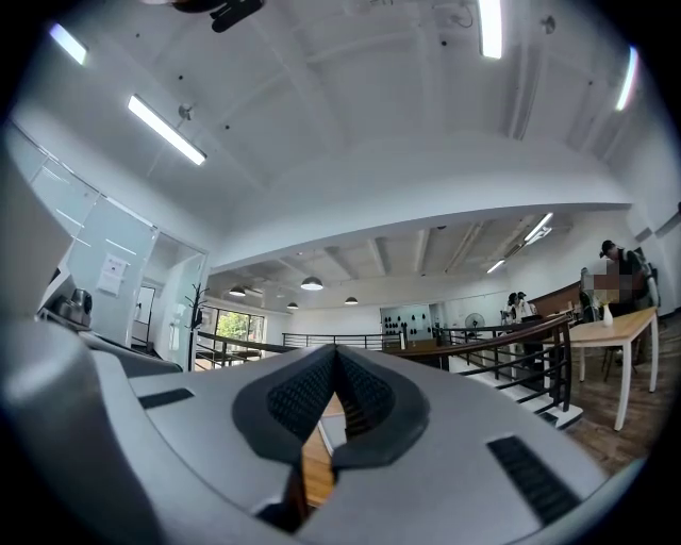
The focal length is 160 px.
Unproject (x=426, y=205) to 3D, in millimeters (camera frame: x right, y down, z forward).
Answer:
(944, -692, 1572)

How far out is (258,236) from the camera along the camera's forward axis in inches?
97.78

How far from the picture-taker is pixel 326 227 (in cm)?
197.2

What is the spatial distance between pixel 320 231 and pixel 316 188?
2.852 feet

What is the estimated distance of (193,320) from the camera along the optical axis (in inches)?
82.84

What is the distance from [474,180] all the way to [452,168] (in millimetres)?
318

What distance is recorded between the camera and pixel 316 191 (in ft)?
7.633

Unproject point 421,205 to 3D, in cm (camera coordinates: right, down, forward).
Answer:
(90.1, -69.5, 159.0)

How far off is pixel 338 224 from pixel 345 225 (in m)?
0.090

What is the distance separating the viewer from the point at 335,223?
1.943 meters

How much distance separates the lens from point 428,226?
164.9cm

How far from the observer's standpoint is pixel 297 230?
84.87 inches

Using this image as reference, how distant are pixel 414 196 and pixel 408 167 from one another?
0.566 metres

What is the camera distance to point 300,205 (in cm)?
233.4

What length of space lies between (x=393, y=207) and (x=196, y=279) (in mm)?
3537

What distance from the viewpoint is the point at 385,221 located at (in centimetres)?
168.5

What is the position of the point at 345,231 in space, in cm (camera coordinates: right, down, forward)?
(6.7, -44.0, 184.0)

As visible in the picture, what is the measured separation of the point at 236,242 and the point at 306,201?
157.8 centimetres
